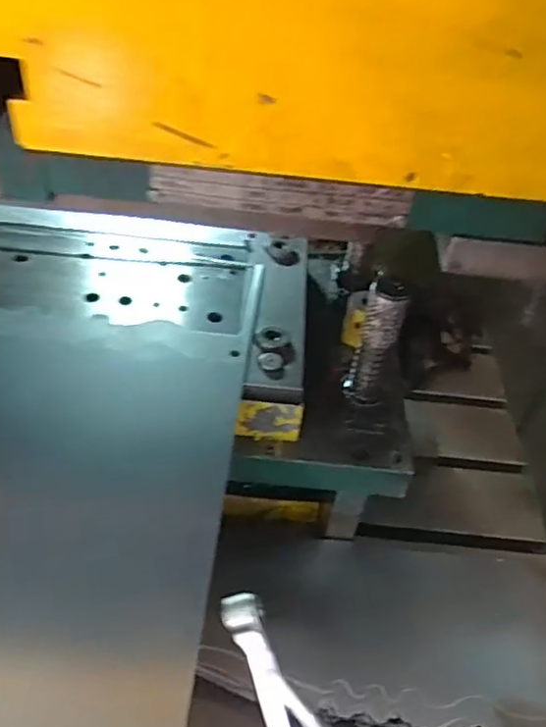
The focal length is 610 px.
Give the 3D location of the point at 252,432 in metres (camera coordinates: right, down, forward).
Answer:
(-0.023, 0.079, 0.681)

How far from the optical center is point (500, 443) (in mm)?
1034

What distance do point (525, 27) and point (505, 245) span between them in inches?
5.64

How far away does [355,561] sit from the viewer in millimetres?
781

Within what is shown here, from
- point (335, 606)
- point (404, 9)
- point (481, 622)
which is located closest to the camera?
point (404, 9)

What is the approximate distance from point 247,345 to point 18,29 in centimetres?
44.9

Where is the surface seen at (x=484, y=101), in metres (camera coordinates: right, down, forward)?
(0.085, -0.104, 0.259)

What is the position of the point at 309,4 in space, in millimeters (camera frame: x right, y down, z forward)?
(13, -133, 241)

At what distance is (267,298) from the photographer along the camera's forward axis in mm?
746

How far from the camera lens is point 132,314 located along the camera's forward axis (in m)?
0.712

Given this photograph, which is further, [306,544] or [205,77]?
[306,544]

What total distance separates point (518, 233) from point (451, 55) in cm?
13.8

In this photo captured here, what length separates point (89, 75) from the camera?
0.265 m

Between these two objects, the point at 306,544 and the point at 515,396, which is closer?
the point at 306,544

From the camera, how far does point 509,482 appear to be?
91.3 centimetres

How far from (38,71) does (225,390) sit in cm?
43.5

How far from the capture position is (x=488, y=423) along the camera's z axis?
40.99 inches

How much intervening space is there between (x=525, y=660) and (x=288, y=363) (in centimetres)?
43.8

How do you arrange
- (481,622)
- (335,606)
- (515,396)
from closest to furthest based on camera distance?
(481,622), (335,606), (515,396)

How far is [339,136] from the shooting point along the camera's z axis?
0.884 feet

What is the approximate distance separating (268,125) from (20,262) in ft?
1.906

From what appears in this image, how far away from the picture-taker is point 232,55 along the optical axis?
25.6cm

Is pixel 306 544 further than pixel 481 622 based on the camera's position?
Yes
